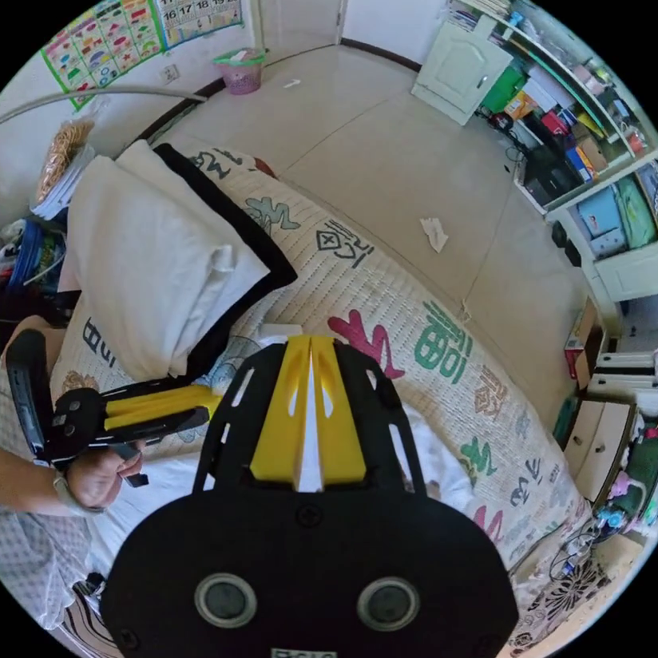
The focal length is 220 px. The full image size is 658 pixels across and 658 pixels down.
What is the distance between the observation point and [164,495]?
8.70 inches

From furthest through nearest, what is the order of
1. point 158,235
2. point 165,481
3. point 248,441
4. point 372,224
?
point 372,224
point 165,481
point 158,235
point 248,441

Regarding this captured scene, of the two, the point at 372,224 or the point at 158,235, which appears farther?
the point at 372,224

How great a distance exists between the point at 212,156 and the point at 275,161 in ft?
2.43

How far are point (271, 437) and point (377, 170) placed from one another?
1.16m

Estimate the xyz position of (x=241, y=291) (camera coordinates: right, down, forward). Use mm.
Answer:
(-84, -38, 206)

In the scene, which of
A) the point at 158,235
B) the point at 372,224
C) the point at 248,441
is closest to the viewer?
the point at 248,441

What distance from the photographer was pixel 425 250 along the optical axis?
0.87 m

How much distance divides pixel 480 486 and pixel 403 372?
0.27 meters

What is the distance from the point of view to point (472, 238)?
3.031 ft

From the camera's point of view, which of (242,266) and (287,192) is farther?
(287,192)

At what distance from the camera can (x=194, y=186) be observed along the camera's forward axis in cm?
22.2

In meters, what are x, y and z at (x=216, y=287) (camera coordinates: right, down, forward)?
(-0.102, -0.039, 0.187)

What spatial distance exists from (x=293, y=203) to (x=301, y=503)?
0.34 m

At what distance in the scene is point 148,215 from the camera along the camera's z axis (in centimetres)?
15.2

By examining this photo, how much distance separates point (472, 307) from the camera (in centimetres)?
87.6

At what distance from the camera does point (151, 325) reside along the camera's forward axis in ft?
0.55

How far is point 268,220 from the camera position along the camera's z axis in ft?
0.89

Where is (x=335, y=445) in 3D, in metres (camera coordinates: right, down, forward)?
(0.003, 0.036, 0.064)

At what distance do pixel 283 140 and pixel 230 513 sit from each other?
4.188ft

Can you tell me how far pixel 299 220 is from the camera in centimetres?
28.5

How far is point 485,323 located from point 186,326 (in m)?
1.09

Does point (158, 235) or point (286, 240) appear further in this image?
point (286, 240)
